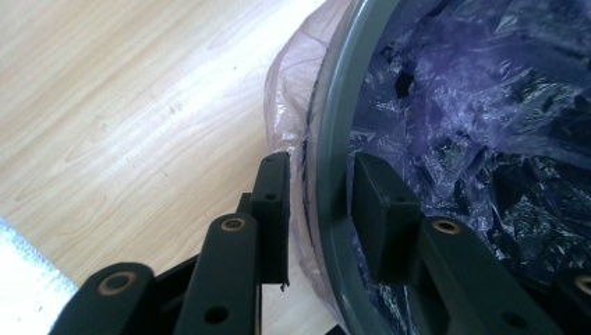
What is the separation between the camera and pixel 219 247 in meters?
0.065

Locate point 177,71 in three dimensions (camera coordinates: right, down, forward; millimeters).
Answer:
(-141, -115, 361)

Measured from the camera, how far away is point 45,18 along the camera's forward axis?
340mm

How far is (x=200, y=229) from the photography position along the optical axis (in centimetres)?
39.0

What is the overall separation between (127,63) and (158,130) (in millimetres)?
84

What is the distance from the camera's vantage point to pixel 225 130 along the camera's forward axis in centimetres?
37.5

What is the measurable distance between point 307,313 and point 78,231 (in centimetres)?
31.4

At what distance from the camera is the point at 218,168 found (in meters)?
0.381

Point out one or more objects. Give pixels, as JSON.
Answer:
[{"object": "pale skirt", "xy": [293, 105]}]

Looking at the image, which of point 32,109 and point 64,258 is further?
point 64,258

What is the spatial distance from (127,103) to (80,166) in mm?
97

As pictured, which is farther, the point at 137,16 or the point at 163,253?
the point at 163,253

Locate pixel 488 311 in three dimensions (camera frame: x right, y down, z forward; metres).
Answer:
(0.031, 0.023, 0.048)

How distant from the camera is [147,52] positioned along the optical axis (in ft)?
1.164

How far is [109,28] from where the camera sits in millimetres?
347

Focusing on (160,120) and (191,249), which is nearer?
(160,120)

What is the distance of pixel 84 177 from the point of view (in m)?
0.367

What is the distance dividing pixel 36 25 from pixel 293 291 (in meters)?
0.442
